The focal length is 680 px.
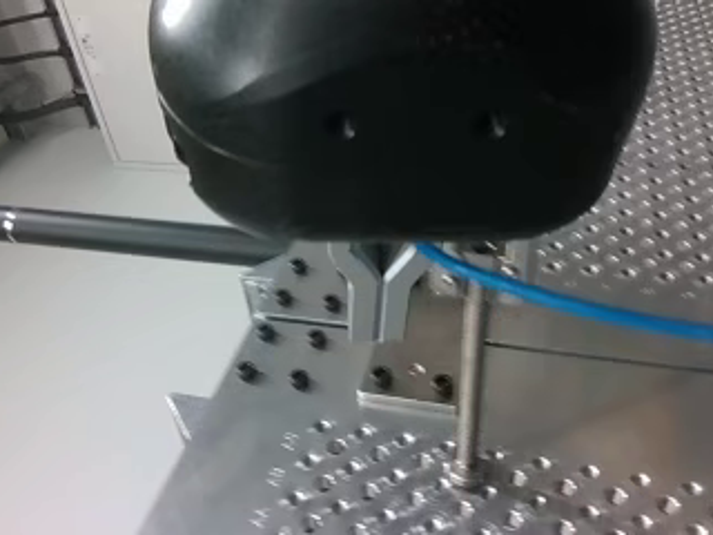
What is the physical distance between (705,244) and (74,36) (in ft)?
5.55

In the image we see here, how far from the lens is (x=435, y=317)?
0.37 metres

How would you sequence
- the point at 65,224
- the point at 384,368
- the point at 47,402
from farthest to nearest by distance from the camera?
the point at 47,402, the point at 65,224, the point at 384,368

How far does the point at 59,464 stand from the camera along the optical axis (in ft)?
3.96

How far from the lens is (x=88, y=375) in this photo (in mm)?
1364

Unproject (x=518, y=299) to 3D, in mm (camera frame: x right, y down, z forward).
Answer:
(90, 18, 382)

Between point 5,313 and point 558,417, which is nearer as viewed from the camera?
point 558,417

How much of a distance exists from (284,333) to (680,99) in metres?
0.38

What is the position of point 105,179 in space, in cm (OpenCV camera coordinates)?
(-71.9, -25.3, 192.2)

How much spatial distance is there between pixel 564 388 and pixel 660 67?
0.39m

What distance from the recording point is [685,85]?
56.9cm

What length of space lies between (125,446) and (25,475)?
18.0 cm

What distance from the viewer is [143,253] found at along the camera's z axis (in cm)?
52.3

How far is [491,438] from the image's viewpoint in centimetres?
31.2

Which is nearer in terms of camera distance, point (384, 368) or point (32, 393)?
point (384, 368)

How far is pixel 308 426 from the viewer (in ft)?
1.07

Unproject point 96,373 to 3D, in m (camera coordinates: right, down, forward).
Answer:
(-0.532, 0.217, 1.365)

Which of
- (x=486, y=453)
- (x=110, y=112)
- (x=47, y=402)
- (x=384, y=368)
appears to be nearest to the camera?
(x=486, y=453)

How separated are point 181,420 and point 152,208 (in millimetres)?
1516

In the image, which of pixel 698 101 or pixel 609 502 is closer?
pixel 609 502

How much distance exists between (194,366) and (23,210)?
0.84 m

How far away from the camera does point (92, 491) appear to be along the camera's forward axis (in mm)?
1159

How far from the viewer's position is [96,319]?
148.9 cm
